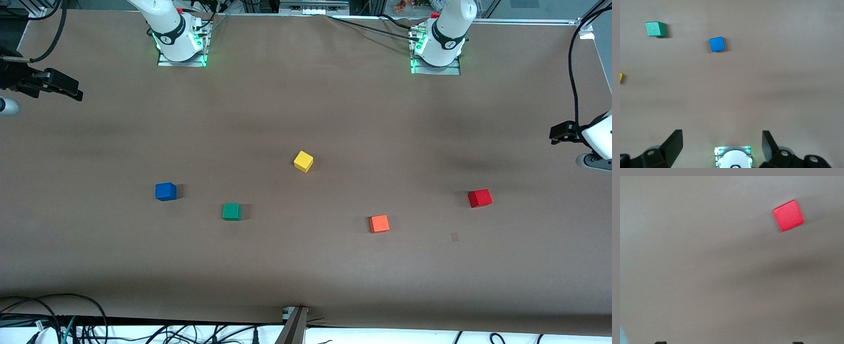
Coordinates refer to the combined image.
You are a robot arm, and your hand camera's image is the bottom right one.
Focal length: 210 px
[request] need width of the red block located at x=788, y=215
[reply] Best guess: 0.050 m.
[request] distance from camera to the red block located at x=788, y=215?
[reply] 0.416 m from the camera.
